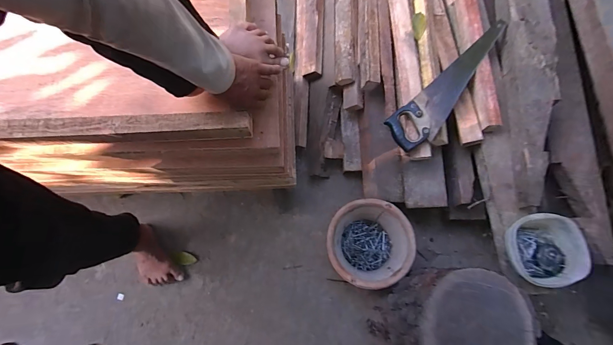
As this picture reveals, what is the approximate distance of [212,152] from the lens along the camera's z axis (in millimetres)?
701

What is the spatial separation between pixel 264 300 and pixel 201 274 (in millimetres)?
229

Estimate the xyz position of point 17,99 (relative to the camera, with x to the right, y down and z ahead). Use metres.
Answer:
(-0.593, -0.150, 0.661)

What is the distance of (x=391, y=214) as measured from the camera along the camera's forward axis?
3.159 feet

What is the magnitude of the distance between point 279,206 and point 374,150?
38.2cm

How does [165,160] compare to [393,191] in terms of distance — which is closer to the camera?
[165,160]

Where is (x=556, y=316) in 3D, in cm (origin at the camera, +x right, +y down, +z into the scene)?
(83.1, 47.9, 105.7)

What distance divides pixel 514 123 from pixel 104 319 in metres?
1.389

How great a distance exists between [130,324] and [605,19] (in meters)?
1.616

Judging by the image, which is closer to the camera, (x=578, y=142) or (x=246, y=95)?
(x=246, y=95)

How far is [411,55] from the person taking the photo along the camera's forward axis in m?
0.974

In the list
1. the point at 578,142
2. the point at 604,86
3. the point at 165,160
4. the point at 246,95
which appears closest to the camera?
the point at 246,95

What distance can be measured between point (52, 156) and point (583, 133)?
1.412m

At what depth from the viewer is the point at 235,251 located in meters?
1.099

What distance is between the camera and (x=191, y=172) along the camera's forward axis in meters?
0.767

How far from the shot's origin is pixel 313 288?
105.4 centimetres

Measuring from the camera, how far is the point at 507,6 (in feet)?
3.226

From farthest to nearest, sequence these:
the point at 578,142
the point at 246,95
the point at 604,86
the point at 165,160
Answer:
the point at 578,142
the point at 604,86
the point at 165,160
the point at 246,95

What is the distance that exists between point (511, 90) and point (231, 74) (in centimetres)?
81.5

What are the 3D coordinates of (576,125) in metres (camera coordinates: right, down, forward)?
(0.836, -0.146, 0.982)

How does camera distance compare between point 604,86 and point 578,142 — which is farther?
point 578,142

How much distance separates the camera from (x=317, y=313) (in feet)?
3.412

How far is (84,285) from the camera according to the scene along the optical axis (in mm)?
1047
